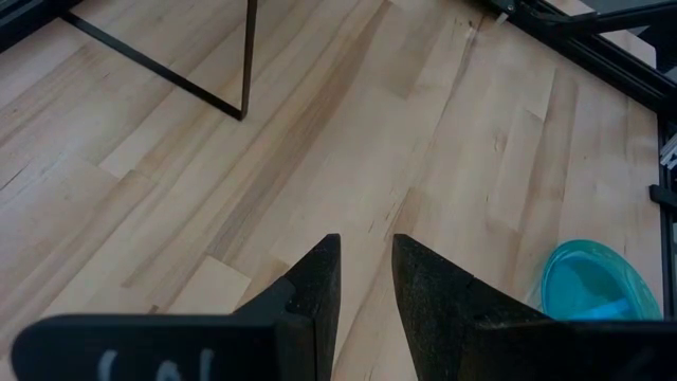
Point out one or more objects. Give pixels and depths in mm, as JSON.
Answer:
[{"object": "teal plate", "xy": [598, 280], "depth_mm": 385}]

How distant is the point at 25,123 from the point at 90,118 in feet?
0.149

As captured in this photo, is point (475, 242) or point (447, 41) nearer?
point (475, 242)

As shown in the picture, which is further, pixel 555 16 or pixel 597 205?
pixel 555 16

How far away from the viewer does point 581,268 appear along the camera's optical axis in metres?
0.385

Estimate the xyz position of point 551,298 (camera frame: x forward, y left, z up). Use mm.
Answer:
(361, -224, -111)

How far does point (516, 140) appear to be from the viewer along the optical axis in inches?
17.48

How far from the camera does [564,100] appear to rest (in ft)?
1.669

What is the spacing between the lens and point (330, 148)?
14.11 inches

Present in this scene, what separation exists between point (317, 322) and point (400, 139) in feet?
1.137

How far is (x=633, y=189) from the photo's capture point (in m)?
0.472

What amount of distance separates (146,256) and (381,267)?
0.657 ft

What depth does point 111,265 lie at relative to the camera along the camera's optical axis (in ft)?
0.855

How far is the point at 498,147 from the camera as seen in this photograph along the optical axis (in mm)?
430

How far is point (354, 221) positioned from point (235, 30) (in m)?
0.256

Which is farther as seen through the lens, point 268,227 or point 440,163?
point 440,163

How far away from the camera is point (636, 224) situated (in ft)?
1.462

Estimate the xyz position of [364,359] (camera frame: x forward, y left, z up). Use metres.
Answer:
(0.287, -0.020, -0.139)
